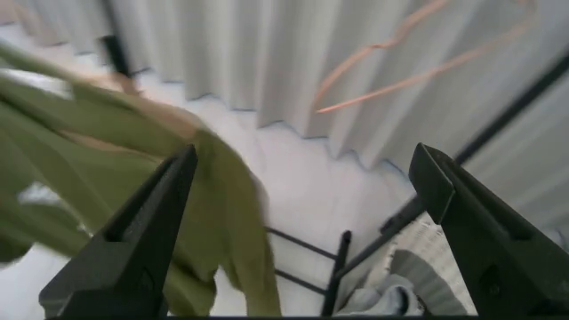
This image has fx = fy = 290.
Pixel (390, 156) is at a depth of 137.4 cm.
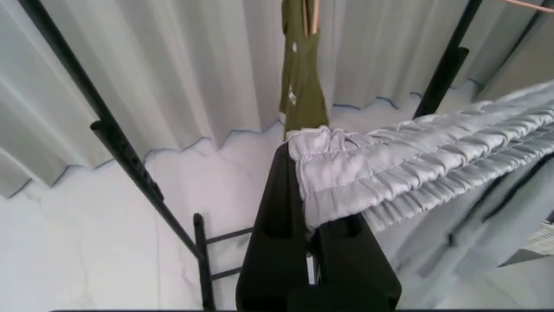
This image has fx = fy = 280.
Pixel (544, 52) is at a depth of 121.0 cm.
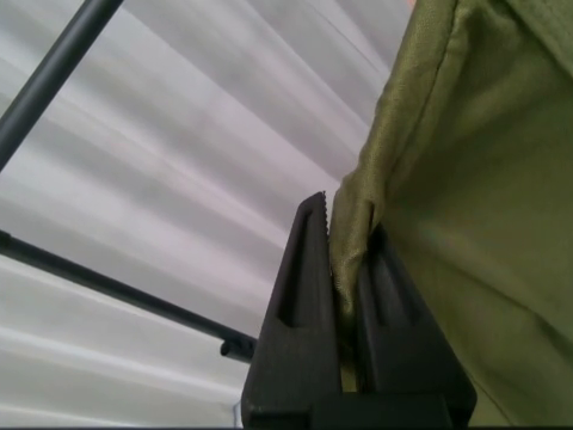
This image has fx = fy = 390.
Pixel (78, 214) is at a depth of 100.8 cm.
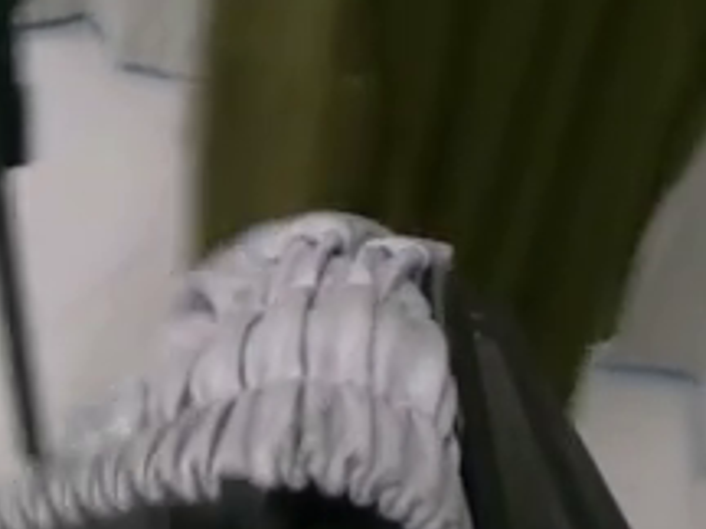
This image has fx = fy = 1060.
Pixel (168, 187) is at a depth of 144.6 cm.
